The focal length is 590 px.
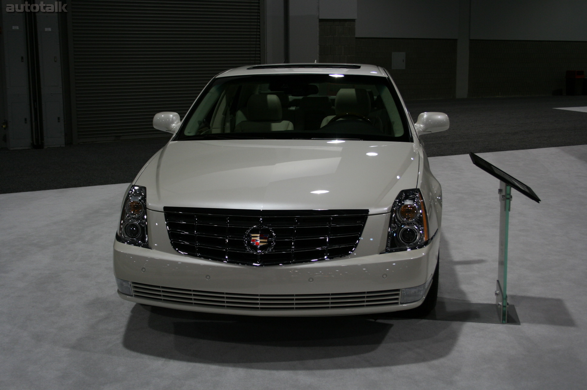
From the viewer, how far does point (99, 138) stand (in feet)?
36.7

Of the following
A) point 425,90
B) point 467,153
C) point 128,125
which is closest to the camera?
point 467,153

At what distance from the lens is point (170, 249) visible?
2676mm

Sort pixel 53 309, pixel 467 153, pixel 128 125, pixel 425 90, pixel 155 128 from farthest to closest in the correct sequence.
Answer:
pixel 425 90, pixel 128 125, pixel 467 153, pixel 155 128, pixel 53 309

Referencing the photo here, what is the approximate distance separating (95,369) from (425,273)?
158 cm

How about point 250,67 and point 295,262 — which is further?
point 250,67

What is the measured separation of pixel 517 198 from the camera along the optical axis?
5949 mm

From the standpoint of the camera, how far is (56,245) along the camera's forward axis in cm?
462

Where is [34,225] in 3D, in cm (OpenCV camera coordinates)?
(-232, 27, 523)

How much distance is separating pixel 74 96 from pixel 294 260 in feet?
30.8

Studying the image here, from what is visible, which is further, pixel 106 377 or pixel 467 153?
pixel 467 153

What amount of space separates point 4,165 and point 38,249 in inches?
187

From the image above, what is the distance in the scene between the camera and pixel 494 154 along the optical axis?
871 cm

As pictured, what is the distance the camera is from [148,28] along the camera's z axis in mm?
11344

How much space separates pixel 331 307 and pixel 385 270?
0.96 ft

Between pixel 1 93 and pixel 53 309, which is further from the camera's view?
pixel 1 93

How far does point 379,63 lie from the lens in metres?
21.5

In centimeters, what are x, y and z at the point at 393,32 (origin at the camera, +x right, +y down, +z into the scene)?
(368, -596, 2147)

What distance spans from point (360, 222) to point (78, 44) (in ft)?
31.4

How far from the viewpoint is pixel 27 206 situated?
596 cm

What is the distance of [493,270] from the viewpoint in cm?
398

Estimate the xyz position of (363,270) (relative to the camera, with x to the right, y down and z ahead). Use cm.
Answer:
(30, 33, 255)

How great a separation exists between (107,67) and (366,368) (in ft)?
32.0
